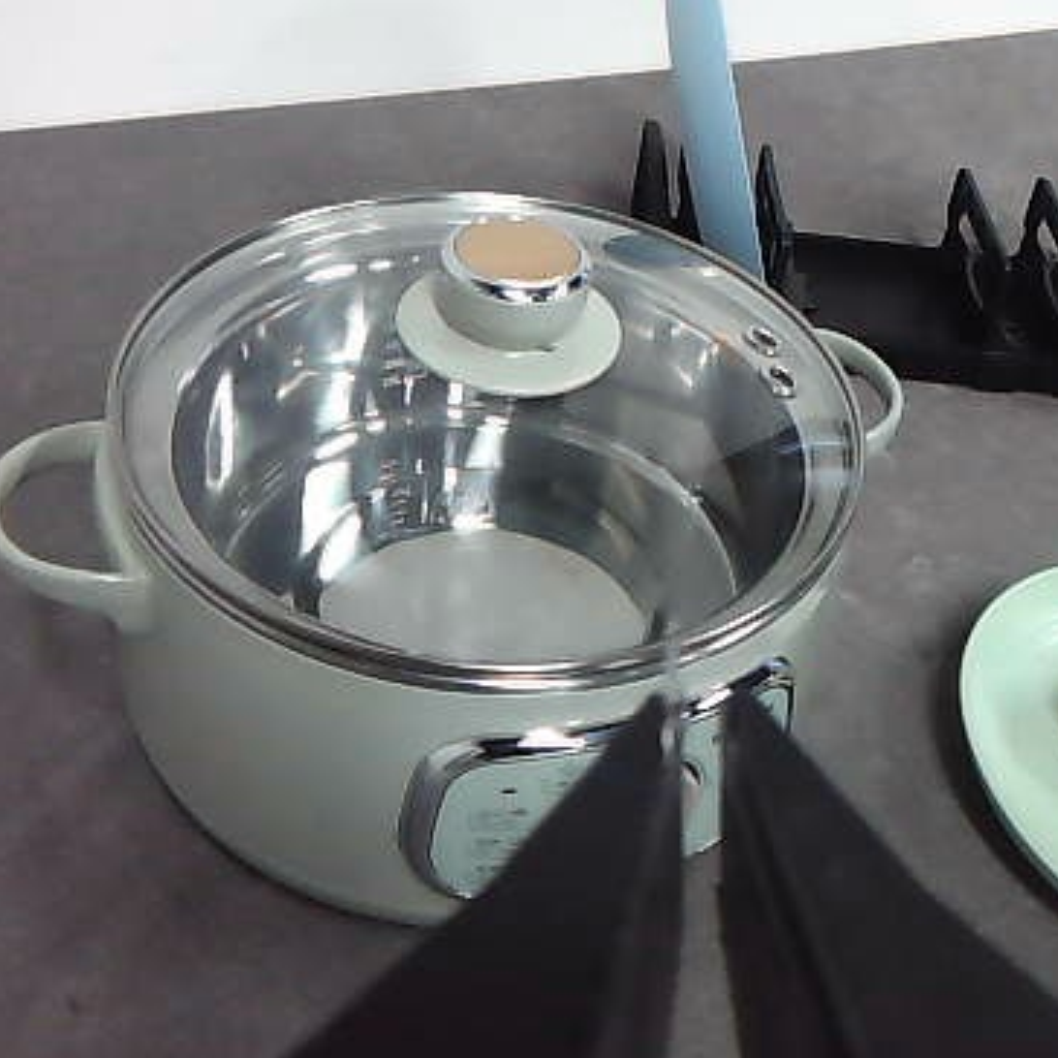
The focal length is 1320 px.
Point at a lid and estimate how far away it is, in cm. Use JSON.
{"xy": [568, 527], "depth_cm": 54.1}
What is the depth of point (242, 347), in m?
0.461
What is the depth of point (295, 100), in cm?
85.1
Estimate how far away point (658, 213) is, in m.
0.719
